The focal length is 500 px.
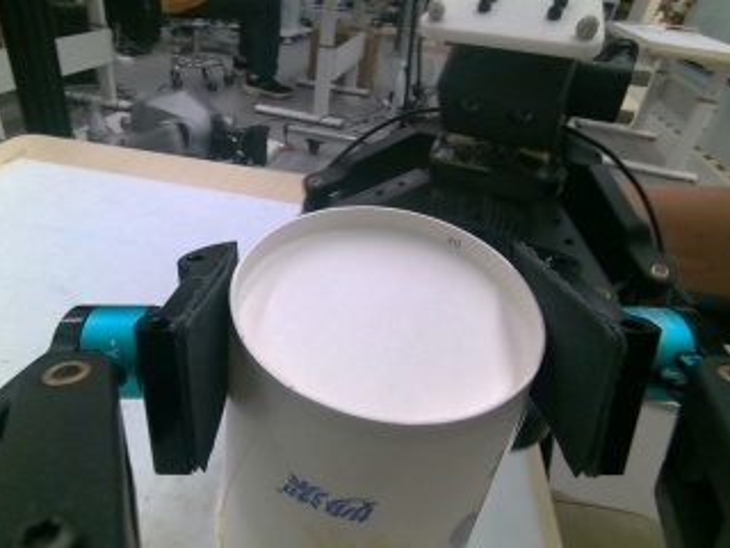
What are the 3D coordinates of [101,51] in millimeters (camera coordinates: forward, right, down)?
(2274, -1265, -1069)

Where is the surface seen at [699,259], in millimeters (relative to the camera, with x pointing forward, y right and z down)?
(312, 201, -9)

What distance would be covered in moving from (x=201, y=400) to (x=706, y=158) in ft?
11.143

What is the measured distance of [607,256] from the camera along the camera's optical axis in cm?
17.6

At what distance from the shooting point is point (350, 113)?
9.426ft

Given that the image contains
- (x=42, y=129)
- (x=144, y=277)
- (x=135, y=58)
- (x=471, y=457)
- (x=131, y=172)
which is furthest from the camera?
(x=135, y=58)

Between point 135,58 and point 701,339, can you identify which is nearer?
point 701,339

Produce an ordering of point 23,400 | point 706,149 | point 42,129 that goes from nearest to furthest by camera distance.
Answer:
1. point 23,400
2. point 42,129
3. point 706,149

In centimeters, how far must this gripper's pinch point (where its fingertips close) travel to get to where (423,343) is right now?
2.9

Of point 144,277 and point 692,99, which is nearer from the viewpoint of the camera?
point 144,277

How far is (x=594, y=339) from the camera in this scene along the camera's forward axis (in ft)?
0.260

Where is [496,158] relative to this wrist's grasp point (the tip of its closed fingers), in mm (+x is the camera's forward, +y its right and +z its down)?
(72, 47, -50)

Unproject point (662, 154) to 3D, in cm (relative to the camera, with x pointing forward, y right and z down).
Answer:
(302.3, 173.9, -70.3)

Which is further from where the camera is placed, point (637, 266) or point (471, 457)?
point (637, 266)

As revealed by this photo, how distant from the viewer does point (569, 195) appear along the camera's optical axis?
19.2cm

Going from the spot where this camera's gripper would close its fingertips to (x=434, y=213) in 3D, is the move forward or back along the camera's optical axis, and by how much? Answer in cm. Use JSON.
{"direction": "forward", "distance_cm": 8.0}

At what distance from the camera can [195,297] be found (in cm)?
7.9

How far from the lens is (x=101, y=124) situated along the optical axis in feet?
6.697

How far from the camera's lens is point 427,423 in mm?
72

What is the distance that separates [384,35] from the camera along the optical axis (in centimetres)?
314.7

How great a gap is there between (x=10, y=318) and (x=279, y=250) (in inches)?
12.04

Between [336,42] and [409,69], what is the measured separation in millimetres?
1226

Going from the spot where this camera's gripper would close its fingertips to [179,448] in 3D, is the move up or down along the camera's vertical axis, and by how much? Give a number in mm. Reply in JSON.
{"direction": "down", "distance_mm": 20}

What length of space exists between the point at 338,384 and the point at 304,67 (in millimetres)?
3911

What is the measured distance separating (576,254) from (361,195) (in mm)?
77

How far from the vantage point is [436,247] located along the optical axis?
113mm

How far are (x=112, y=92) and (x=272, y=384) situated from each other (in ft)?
9.437
